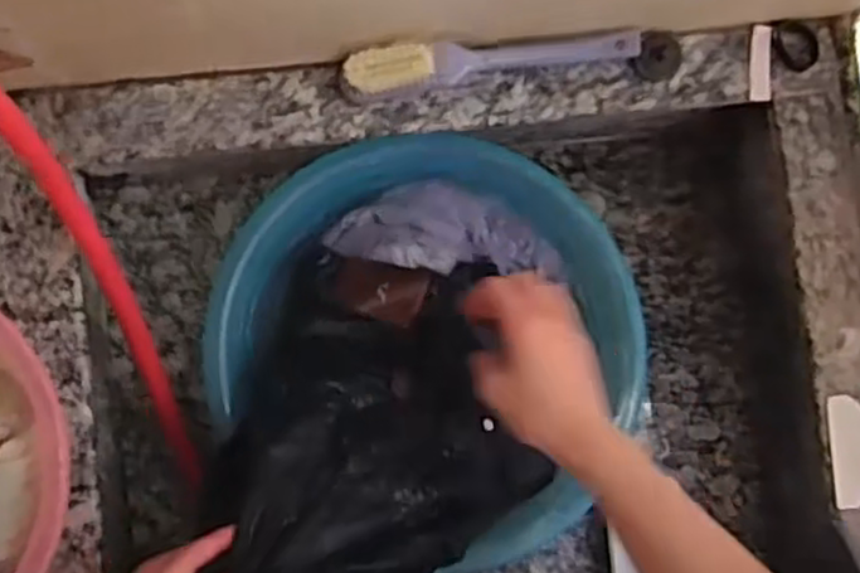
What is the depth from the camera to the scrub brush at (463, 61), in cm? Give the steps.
Edge pixels: (342, 74), (641, 34)
True size across the line of sight ≈ 22.3 cm
Apparent size = √((641 − 342)² + (74 − 34)²) = 302 px
Focal length ≈ 920 px
Depth = focal length × true size ÷ apparent size = 920 × 22.3 ÷ 302 = 67.9 cm
